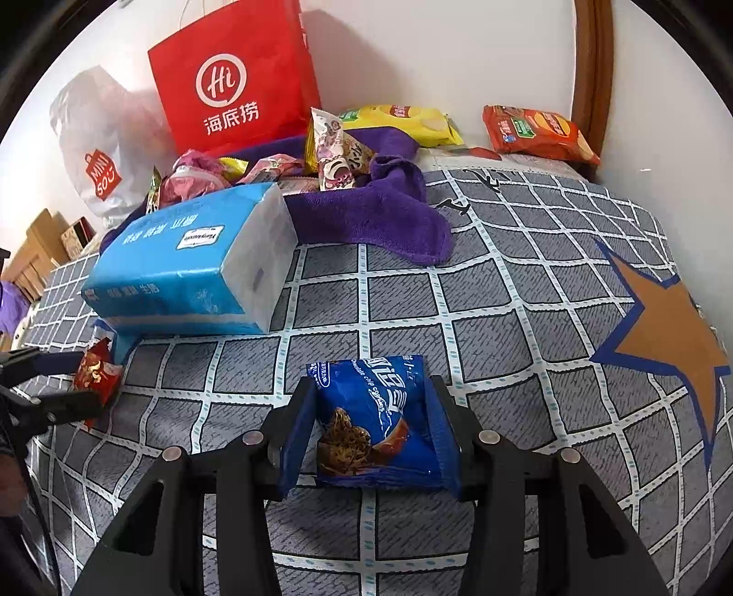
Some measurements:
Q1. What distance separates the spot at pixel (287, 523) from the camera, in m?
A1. I'd say 0.082 m.

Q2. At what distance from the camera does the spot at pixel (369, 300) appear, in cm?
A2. It's roughly 15.9 cm from the lens.

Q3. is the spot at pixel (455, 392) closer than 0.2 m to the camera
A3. yes

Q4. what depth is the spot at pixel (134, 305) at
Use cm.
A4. About 12.9 cm from the camera.

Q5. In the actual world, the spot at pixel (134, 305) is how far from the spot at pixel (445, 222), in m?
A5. They're about 0.210 m apart.

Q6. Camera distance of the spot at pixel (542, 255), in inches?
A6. Its depth is about 6.6 in.

